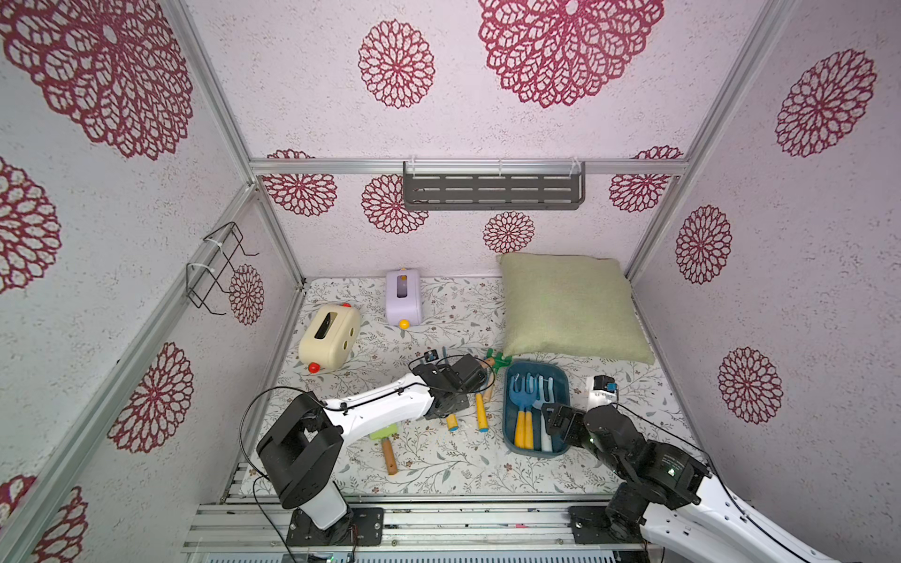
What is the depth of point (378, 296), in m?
1.190
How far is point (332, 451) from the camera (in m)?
0.437
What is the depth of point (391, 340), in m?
1.073
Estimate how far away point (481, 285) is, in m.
1.233
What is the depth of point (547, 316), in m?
0.972
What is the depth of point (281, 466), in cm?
45.2
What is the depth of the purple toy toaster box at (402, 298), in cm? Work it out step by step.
Opposite edges: (385, 298), (420, 298)
Actual size: about 11.0 cm
Apparent size = 420 - 385 = 35 px
Focal length: about 350 px
Distance = focal length * actual size / apparent size = 350 * 11.0 / 35 = 110.0 cm
